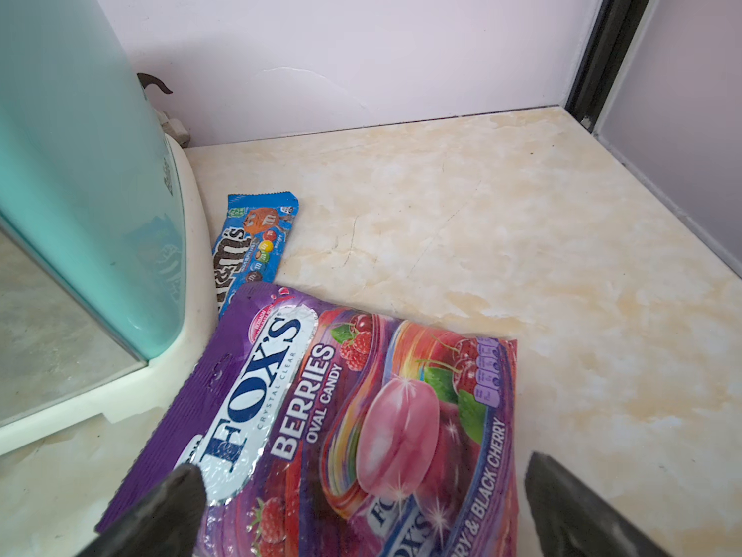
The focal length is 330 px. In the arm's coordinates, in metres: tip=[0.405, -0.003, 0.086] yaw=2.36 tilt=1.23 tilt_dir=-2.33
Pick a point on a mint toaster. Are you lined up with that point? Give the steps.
Mint toaster: at (52, 180)
Spot straight below the gripper: (373, 515)
Error right in the picture ≈ -0.100 m
Error up in the picture ≈ 0.071 m
Picture right, in the arm's axes = (cos(yaw), sin(yaw)) = (cos(2.36), sin(2.36)) = (-0.710, 0.704)
Picture up, in the arm's axes = (-sin(yaw), cos(yaw)) = (-0.704, -0.710)
Move = error right × picture right + error up × picture up = -0.100 × (-0.710, 0.704) + 0.071 × (-0.704, -0.710) = (0.021, -0.121) m
New position = tip + move = (0.405, -0.003) + (0.021, -0.121) = (0.426, -0.124) m
Distance to move = √(0.021² + (-0.121)²) = 0.123 m
Lined up (within 0.02 m)? 0.123 ≥ 0.02, so no
